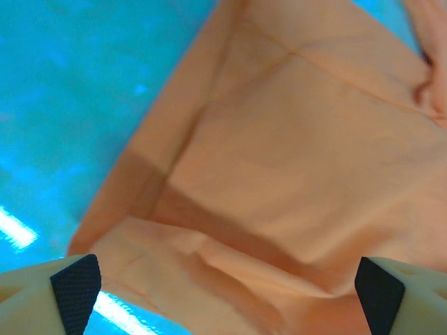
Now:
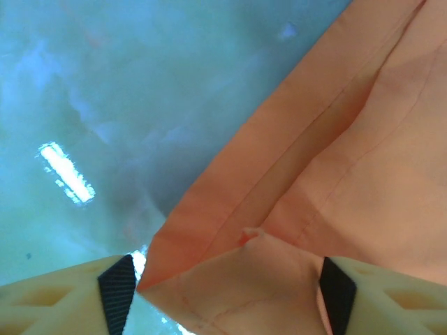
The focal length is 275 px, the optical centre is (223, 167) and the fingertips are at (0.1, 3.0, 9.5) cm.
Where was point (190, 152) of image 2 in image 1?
[88, 177]
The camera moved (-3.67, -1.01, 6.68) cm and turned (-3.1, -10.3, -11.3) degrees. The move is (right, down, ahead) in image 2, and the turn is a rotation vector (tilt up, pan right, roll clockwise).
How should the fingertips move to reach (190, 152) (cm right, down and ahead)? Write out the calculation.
Match in image 1: (88, 177)
Lens distortion: small
Without the rotation = (88, 177) rotated by (3.1, 10.3, 11.3) degrees = (146, 142)
Disparity in x = 146 - 190 = -44 px
Pixels from centre = 146 - 223 = -77 px
Depth = (focal length × move right - pixels from centre × move ahead) / disparity = (275 × (-3.67) - (-77) × 6.68) / (-44) = (-1009.25 - (-514.36)) / (-44) = -494.89 / (-44) = 11.2 cm
Right of the camera = (x - centre x) × depth / focal length = (190 - 223) × 11.2 / 275 = -1.3 cm
Down from the camera = (y - centre y) × depth / focal length = (152 - 167) × 11.2 / 275 = -0.6 cm
Offset = (right, down, depth) - fingertips = (-1.3, -0.6, 11.2) - (0.1, 3.0, 9.5) = (-1.4, -3.6, 1.7) cm
Would the fingertips close on that exact spot? no
